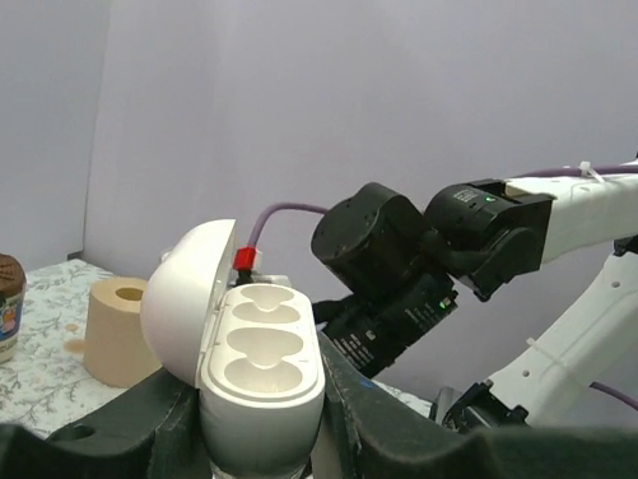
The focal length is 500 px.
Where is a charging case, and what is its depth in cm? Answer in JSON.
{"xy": [242, 344], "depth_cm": 10.8}
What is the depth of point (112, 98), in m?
0.921
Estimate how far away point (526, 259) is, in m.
0.354
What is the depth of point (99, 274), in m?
0.940
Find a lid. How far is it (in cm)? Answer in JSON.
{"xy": [189, 284], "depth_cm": 9.8}
